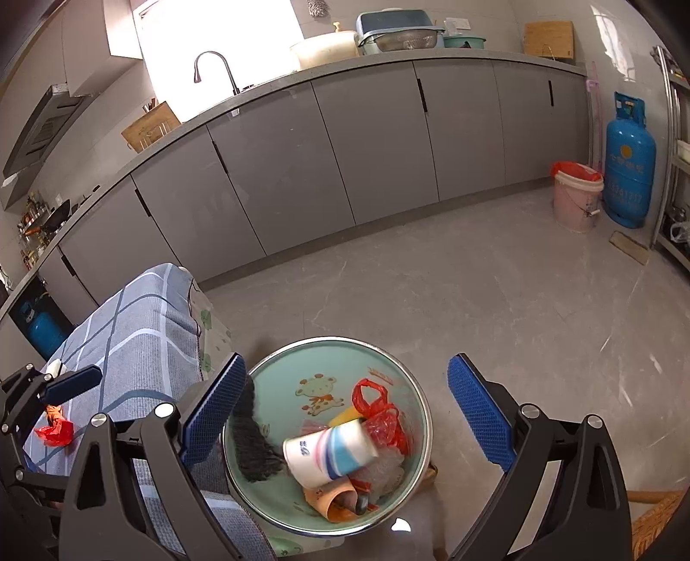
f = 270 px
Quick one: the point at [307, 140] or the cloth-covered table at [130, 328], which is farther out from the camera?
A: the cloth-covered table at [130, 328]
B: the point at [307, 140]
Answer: B
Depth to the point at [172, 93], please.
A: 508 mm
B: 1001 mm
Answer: B
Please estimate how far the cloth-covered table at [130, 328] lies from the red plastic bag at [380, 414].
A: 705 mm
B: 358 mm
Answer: B
